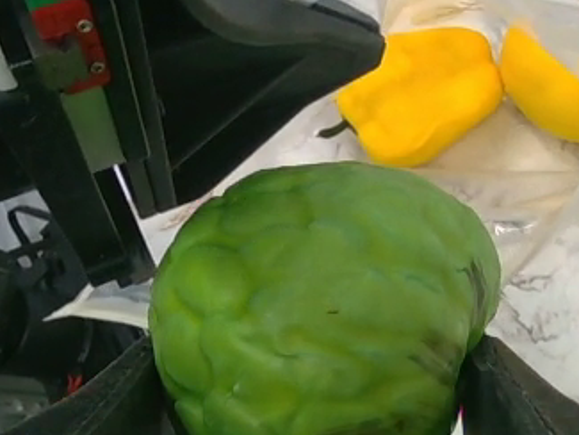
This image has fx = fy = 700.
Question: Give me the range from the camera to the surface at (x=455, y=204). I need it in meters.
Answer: 0.134 meters

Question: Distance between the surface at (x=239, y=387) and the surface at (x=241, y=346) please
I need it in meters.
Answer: 0.007 meters

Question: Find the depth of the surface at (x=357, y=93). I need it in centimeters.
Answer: 36.8 centimeters

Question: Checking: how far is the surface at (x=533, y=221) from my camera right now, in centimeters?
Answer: 36.9 centimeters

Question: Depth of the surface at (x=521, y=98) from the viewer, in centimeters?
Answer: 35.8 centimeters

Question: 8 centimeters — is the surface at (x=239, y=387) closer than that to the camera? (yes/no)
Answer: no

